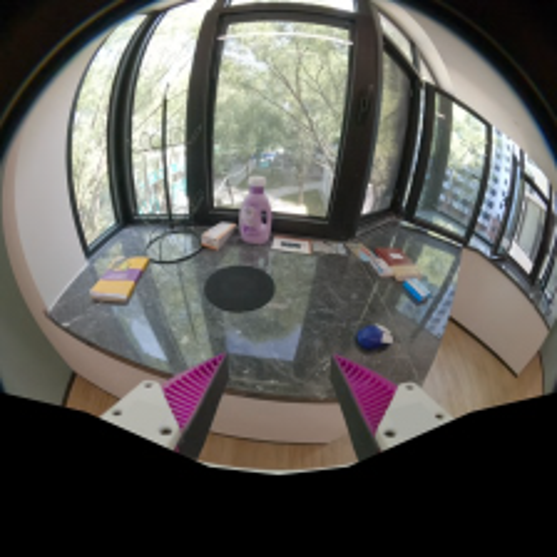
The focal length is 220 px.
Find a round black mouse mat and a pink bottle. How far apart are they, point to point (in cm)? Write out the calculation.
Round black mouse mat: at (239, 289), depth ≈ 65.9 cm
Pink bottle: at (254, 212), depth ≈ 80.5 cm
Gap in the image plane ≈ 28.7 cm
Depth gap = 80.5 - 65.9 = 14.6 cm
Distance = √(gap in the image plane² + depth gap²) = √(28.7² + 14.6²) = 32.2 cm
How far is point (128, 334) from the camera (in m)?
0.465
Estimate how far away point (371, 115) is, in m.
0.598
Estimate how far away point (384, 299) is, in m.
0.676
